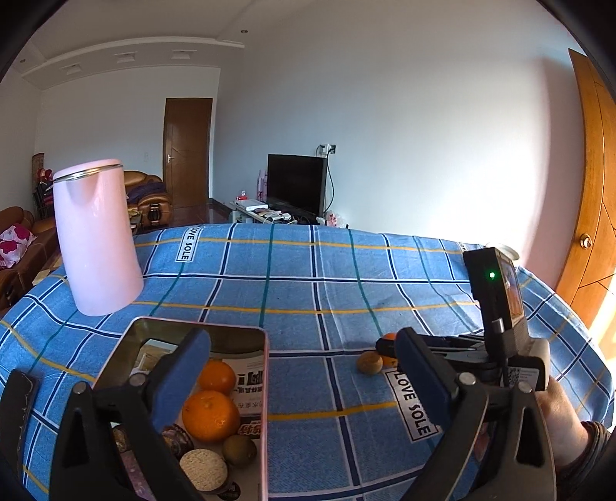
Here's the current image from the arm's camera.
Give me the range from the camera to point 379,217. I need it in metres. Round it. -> about 1.47 metres
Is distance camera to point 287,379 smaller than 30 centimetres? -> yes
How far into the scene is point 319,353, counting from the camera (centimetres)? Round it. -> about 25 centimetres
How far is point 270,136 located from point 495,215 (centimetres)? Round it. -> about 223 centimetres
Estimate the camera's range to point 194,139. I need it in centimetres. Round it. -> about 351 centimetres
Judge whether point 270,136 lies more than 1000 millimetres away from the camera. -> yes
